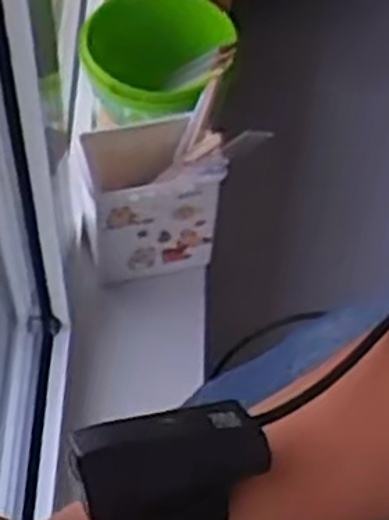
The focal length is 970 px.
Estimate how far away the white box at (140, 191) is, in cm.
81.6
